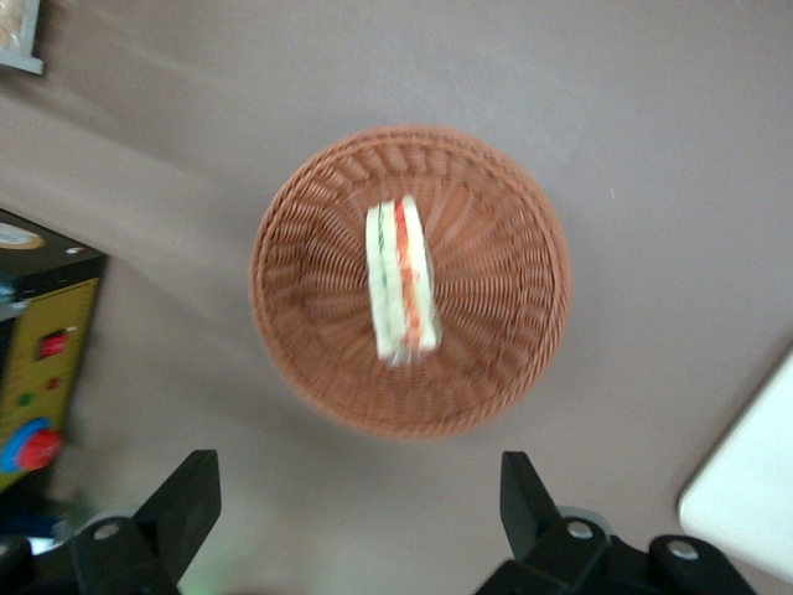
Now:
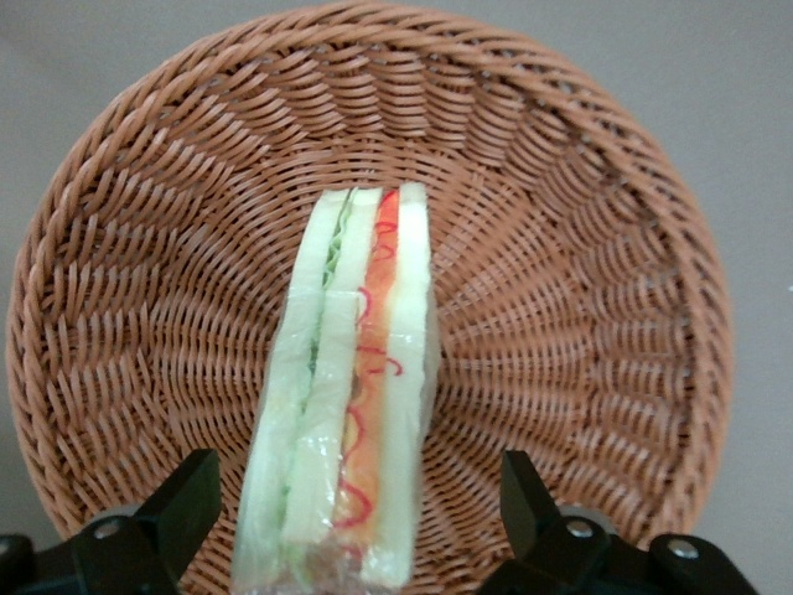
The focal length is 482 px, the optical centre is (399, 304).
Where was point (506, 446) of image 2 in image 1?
[483, 307]
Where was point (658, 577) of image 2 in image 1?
on the gripper
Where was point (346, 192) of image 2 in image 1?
[379, 207]
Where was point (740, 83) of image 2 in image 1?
[559, 100]
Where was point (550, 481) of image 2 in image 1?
[508, 318]
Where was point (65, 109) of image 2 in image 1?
[234, 194]
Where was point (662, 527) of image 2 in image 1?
[552, 322]
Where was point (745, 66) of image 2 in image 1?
[559, 91]
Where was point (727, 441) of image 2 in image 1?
[598, 280]
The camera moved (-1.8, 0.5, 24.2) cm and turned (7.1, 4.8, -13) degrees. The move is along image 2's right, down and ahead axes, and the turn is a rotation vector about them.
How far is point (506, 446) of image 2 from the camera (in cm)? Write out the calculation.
Same point in image 1: (483, 307)
Lens distortion: small
Without the rotation = (483, 307) rotated by (-7.1, -4.8, 13) degrees = (433, 381)
Disparity in x = 433 − 506 = -73 px
Pixels from centre = 433 − 399 = 34 px
Depth = (focal length × move right − pixels from centre × move ahead) ÷ disparity = (482 × (-1.8) − 34 × 24.2) ÷ (-73) = (-867.6 − 822.8) ÷ (-73) = -1690.4 ÷ (-73) = 23.2 cm
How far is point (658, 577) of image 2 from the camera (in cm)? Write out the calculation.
Same point in image 1: it moves with the camera, so can't triangulate
Estimated depth ≈ 9.3 cm
